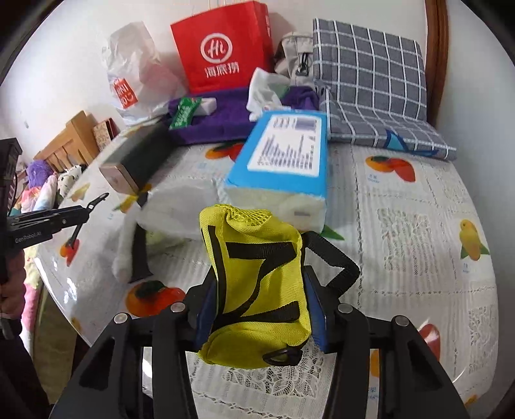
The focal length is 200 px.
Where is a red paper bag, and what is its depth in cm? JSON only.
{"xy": [226, 61], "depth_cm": 37.2}
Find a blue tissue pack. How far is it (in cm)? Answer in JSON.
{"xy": [277, 173], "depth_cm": 16.6}
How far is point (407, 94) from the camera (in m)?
0.275
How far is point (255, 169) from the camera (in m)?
0.174
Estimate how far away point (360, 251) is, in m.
0.173
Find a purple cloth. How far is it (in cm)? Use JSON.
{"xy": [228, 124], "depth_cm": 28.6}
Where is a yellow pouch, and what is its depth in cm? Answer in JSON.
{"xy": [254, 252], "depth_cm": 11.5}
